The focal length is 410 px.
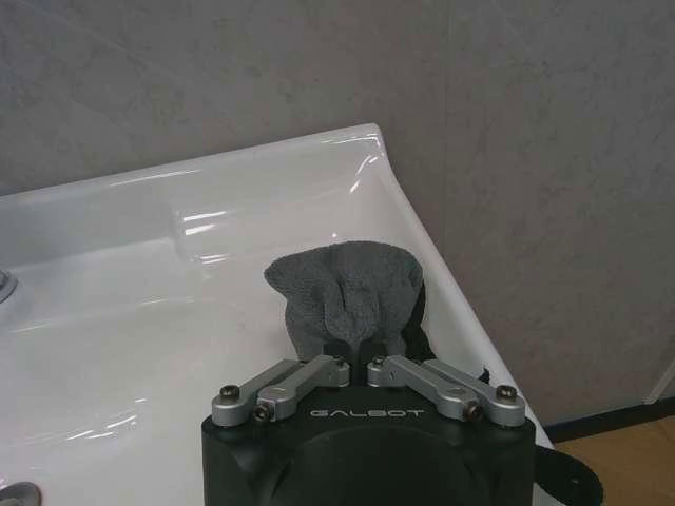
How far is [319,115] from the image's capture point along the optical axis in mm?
406

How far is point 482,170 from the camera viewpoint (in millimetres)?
477

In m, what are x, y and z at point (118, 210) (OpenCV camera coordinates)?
(-0.209, -0.045, 0.401)

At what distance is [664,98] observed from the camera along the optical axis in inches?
17.97

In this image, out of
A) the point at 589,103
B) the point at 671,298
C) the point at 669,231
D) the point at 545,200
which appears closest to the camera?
the point at 589,103

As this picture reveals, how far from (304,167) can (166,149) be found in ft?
0.445

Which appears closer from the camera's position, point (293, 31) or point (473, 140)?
point (293, 31)

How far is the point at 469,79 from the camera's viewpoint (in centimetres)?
40.9

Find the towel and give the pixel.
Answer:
(348, 295)

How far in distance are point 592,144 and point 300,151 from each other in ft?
1.136

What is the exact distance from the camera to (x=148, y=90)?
1.198 feet

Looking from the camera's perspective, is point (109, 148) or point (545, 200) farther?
point (545, 200)

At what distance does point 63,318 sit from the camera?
0.359 m

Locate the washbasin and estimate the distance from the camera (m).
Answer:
(211, 201), 0.399 m

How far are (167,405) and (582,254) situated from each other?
57.1cm

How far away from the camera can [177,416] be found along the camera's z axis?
0.365 metres

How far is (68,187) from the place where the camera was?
392 mm

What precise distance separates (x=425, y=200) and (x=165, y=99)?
298 mm

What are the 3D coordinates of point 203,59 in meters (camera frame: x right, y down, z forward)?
(-0.113, -0.173, 0.358)
